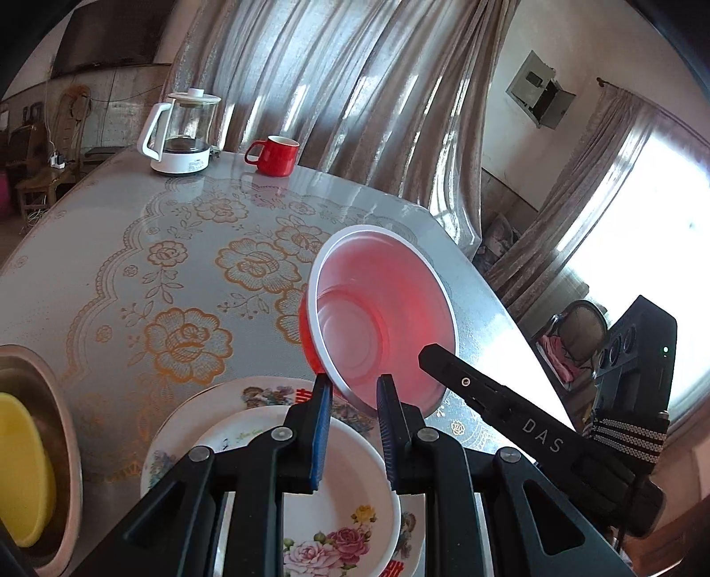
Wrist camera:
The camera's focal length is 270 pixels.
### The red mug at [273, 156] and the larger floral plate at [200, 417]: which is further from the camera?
the red mug

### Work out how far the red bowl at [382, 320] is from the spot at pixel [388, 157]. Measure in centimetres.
169.1 centimetres

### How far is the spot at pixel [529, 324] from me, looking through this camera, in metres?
2.099 metres

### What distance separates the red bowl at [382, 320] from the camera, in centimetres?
19.8 centimetres

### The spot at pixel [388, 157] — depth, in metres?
1.554 metres

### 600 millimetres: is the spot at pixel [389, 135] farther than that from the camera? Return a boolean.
true

